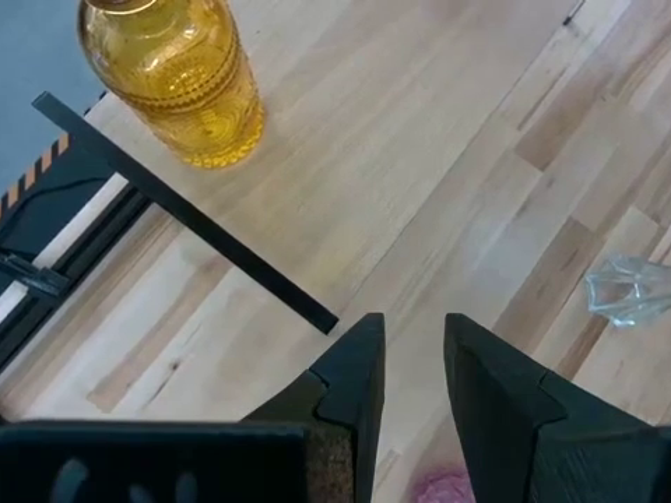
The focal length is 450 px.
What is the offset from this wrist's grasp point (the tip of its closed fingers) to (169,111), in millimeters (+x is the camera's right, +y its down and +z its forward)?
(-95, -84, 105)

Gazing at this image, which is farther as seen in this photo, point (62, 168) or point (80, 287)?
point (62, 168)

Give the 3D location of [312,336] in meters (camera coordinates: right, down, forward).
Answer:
(-0.020, 0.076, 0.410)

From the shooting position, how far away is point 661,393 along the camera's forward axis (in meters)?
0.392

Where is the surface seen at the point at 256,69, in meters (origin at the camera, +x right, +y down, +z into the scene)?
(-0.050, -0.116, 0.295)

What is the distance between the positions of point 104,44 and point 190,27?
0.034 metres

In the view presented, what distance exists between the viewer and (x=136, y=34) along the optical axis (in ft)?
0.606

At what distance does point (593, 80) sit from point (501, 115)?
0.110 metres

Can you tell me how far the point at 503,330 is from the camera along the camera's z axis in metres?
0.407

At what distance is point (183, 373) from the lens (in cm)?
40.7

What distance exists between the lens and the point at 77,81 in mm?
1384

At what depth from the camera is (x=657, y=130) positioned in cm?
43.7

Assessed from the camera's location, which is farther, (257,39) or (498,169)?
(498,169)

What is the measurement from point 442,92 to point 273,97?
0.357 ft

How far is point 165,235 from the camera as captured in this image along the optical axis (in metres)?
0.428

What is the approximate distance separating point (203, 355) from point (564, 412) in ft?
1.270

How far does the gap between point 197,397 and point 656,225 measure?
464 mm

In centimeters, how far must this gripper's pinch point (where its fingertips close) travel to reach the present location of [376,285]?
31.0

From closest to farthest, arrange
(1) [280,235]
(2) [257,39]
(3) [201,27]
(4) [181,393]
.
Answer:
(3) [201,27] < (1) [280,235] < (2) [257,39] < (4) [181,393]

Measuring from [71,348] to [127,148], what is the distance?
0.219 meters

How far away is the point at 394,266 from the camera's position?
420mm

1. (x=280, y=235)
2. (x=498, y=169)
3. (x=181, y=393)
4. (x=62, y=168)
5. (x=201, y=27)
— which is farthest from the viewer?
(x=62, y=168)

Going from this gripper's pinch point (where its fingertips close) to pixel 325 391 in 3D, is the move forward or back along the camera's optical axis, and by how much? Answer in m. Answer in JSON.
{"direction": "back", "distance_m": 0.041}

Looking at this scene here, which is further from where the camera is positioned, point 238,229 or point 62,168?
point 62,168

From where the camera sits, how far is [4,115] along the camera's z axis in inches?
53.92

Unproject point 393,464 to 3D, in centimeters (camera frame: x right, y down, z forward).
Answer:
(5.1, 18.7, 39.0)

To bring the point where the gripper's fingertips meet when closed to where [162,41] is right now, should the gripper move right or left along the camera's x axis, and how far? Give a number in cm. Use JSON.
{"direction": "left", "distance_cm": 9.0}
